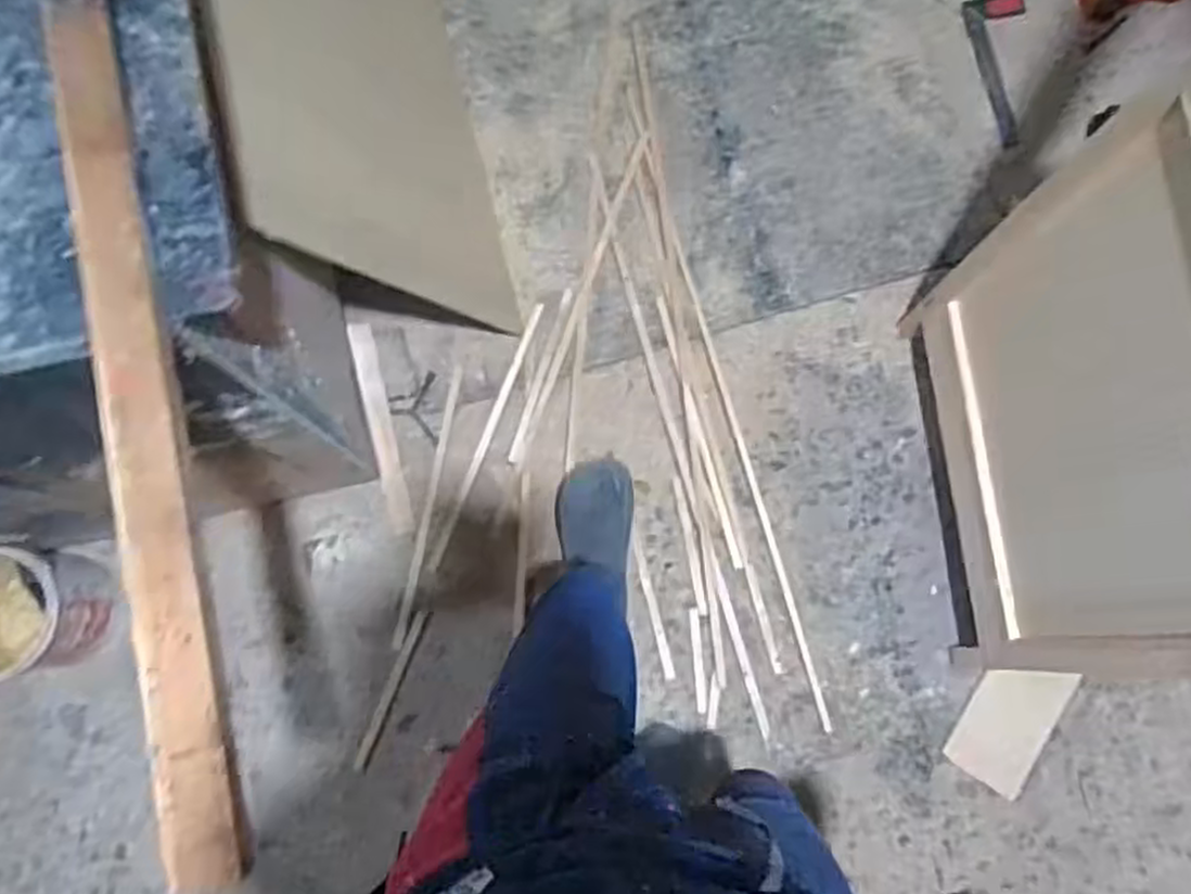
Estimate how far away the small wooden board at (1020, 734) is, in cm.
135.1
